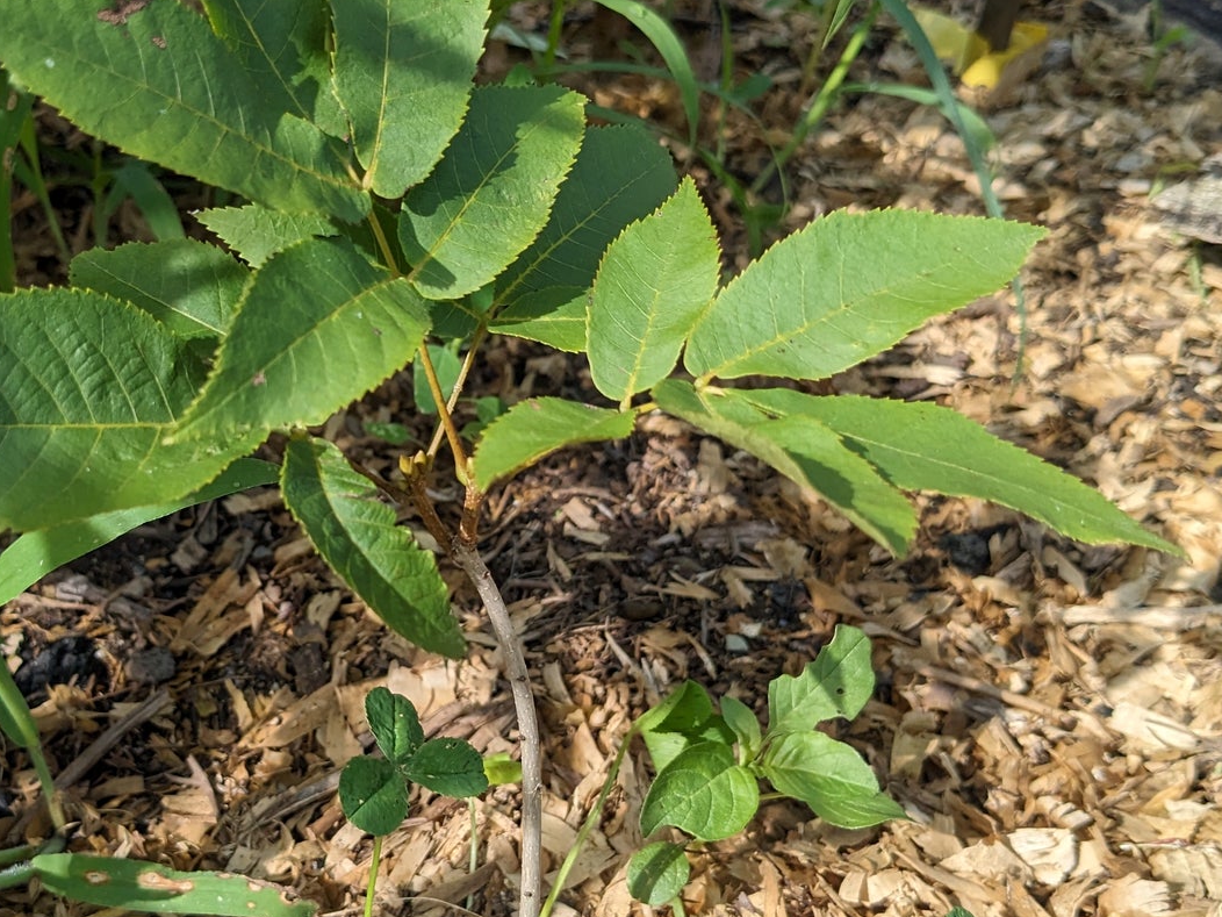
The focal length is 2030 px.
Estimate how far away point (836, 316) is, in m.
0.42
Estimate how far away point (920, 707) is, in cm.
76.2
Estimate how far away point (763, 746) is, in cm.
65.7
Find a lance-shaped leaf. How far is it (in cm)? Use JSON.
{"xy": [961, 464], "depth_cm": 39.4}
